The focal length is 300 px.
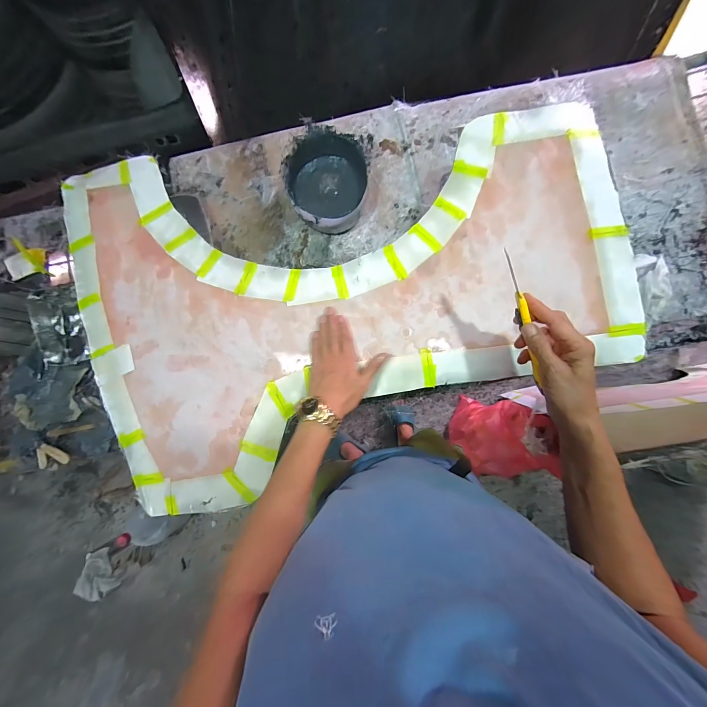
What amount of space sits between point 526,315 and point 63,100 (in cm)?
191.4

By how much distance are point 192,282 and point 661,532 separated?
1.961m

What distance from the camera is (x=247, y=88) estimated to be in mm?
1082

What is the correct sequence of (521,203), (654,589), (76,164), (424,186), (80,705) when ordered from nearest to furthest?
(654,589) < (521,203) < (424,186) < (76,164) < (80,705)

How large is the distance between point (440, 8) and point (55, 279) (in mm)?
1408

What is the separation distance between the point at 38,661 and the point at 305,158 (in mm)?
2179

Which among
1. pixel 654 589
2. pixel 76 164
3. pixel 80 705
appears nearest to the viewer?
pixel 654 589

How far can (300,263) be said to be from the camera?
0.705 m

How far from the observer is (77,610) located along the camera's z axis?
1.293m

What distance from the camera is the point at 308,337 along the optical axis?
0.502 metres

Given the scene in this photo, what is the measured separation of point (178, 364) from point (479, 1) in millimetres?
1427

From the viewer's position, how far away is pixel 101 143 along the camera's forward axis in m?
1.155

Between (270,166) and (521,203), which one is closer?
(521,203)

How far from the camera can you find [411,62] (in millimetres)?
1107

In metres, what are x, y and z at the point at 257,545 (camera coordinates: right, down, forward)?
(-0.105, 0.210, 0.334)

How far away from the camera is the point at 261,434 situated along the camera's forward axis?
499mm

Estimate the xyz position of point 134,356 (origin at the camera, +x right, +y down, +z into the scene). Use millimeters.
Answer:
(-371, 5, 517)

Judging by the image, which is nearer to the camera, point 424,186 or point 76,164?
point 424,186

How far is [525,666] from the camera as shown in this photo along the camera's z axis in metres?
0.179

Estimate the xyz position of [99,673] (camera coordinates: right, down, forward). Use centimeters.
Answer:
(-108.6, 136.8, 130.4)

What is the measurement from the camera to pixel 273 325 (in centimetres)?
50.8

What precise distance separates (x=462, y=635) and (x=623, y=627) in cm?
10.3

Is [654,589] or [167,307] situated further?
[167,307]
